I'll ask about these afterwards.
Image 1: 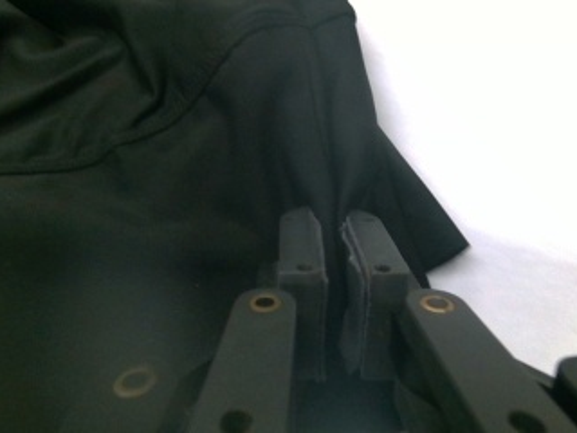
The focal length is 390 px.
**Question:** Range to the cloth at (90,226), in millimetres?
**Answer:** 164 millimeters

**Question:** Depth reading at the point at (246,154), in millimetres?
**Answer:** 153 millimeters

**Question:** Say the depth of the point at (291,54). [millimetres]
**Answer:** 144 millimeters

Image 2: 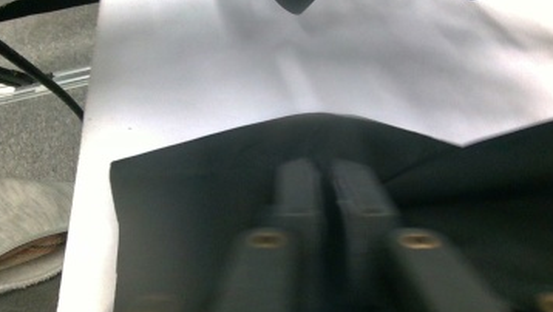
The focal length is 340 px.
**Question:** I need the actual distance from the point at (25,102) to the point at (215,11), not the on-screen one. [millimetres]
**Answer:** 1185 millimeters

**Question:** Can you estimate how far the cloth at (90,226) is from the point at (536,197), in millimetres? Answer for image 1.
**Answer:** 175 millimeters

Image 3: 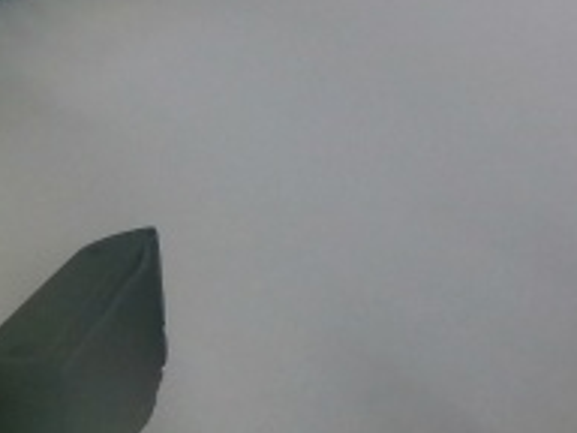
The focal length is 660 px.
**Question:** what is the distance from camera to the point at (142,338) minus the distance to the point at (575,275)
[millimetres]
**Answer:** -94 millimeters

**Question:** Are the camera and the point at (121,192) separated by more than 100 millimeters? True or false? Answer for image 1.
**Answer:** True

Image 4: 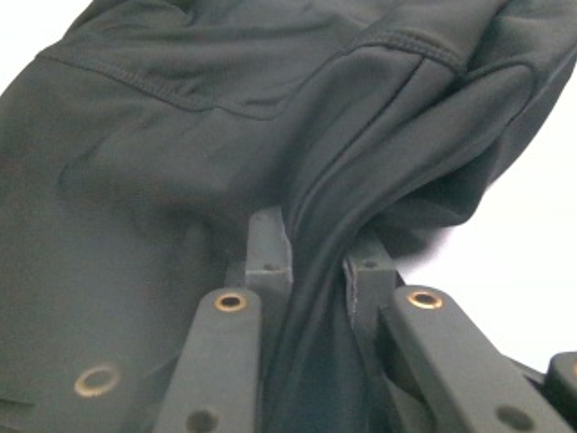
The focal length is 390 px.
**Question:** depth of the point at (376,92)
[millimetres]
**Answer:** 95 millimeters

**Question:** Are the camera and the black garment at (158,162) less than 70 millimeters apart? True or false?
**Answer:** False

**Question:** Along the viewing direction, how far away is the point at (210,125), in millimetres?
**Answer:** 164 millimeters

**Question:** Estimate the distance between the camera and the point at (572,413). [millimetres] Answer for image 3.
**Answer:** 156 millimeters

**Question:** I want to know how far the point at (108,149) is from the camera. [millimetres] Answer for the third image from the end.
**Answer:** 144 millimeters

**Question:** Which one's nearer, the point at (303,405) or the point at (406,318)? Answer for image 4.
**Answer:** The point at (406,318)

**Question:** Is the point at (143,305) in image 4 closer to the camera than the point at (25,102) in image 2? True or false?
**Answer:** True

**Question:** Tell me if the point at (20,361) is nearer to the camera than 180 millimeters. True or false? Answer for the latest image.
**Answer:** True

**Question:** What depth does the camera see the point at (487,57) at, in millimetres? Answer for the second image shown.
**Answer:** 156 millimeters

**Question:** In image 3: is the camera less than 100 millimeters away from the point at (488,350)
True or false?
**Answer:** False

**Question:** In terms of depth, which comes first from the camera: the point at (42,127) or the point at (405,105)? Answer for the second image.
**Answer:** The point at (405,105)

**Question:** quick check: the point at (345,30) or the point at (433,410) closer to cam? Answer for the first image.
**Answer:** The point at (433,410)

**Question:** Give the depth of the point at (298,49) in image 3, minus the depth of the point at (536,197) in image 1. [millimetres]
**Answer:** 147 millimeters

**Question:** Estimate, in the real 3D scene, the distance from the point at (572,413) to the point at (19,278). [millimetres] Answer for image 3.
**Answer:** 174 millimeters

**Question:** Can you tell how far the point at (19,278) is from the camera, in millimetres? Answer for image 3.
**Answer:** 222 millimeters

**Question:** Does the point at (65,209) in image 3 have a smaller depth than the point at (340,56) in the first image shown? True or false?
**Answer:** False

